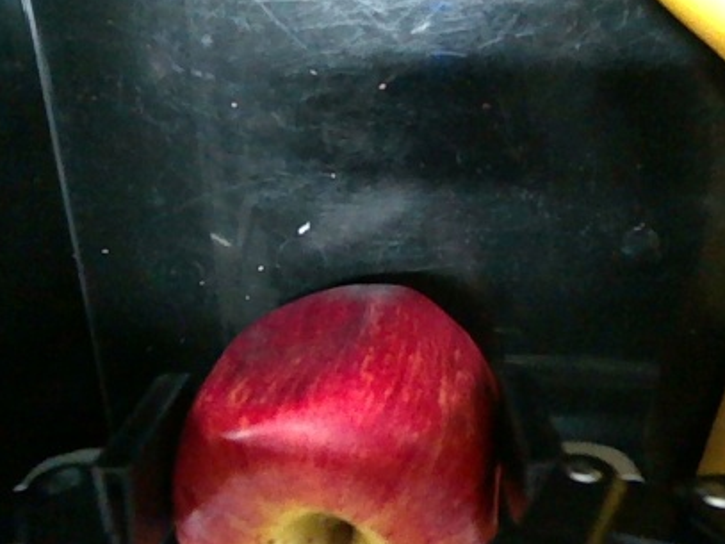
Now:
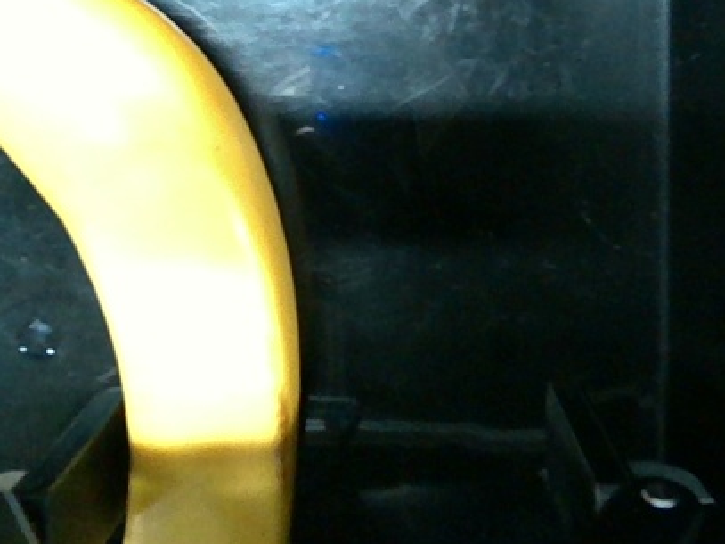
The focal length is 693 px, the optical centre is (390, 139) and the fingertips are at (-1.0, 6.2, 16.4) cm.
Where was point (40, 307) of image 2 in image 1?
[646, 214]
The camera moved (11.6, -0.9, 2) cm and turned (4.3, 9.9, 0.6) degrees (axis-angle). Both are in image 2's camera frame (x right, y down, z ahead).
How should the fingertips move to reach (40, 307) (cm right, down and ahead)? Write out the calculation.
Same point in image 1: (646, 214)
Lens distortion: small
Corrected for the turn = (646, 214) rotated by (-4.3, -9.9, -0.6) degrees = (520, 260)
Disparity in x = 520 - 40 = 480 px
Pixels from centre = 520 - 390 = 130 px
Depth = (focal length × move right - pixels from centre × move ahead) / disparity = (693 × 11.6 - 130 × 2) / 480 = (8038.8 - 260) / 480 = 7778.8 / 480 = 16.2 cm
Right of the camera = (x - centre x) × depth / focal length = (40 - 390) × 16.2 / 693 = -8.2 cm
Down from the camera = (y - centre y) × depth / focal length = (307 - 139) × 16.2 / 693 = 3.9 cm
From the fingertips = (right, down, depth) - fingertips = (-8.2, 3.9, 16.2) - (-1.0, 6.2, 16.4) = (-7.2, -2.3, -0.2) cm
Between the fingers? no
